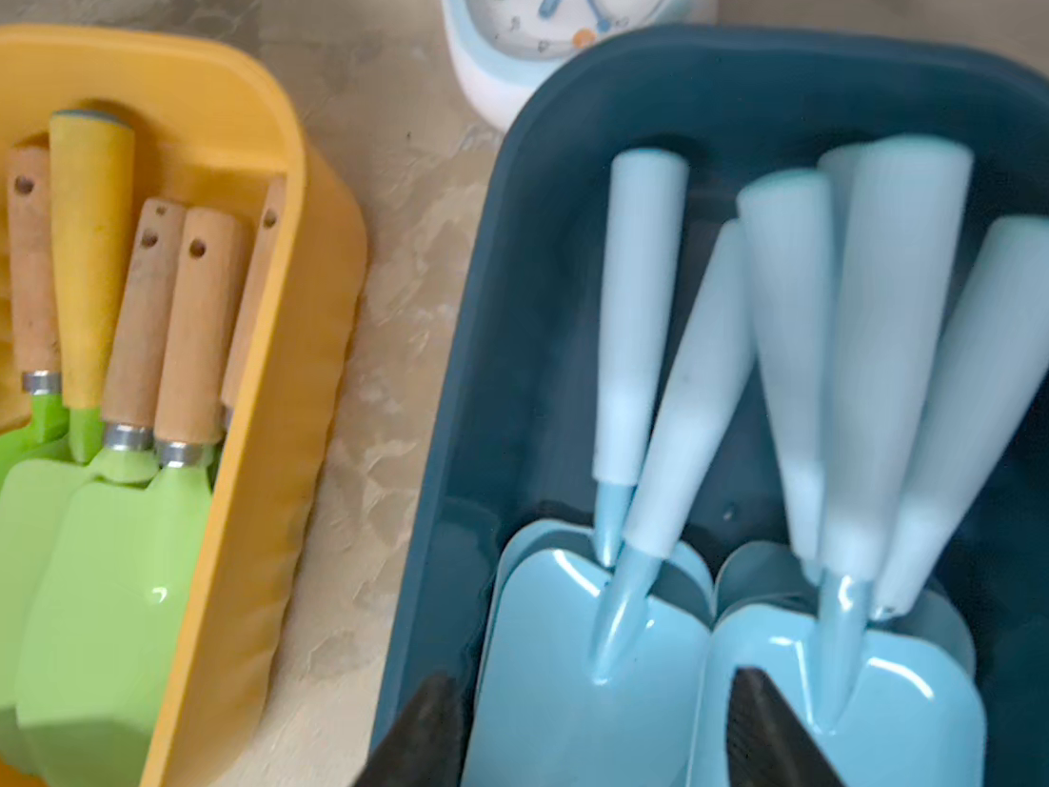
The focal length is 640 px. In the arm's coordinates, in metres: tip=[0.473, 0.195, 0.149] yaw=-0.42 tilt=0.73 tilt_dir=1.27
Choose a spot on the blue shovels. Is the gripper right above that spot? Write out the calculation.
Blue shovels: pixel (889, 343)
Where the gripper would land: (631, 626)
Gap right in the picture ≈ 0.067 m
Gap up in the picture ≈ 0.070 m
Picture right, in the arm's axes = (cos(yaw), sin(yaw)) = (cos(-0.42), sin(-0.42)) = (0.913, -0.408)
Picture up, in the arm's axes = (-sin(yaw), cos(yaw)) = (0.408, 0.913)
Move = gap right × picture right + gap up × picture up = 0.067 × (0.913, -0.408) + 0.070 × (0.408, 0.913) = (0.090, 0.037) m
New position = tip + move = (0.473, 0.195) + (0.090, 0.037) = (0.563, 0.232) m
Distance to move = √(0.090² + 0.037²) = 0.097 m
Lined up (within 0.02 m)? 0.097 ≥ 0.02, so no
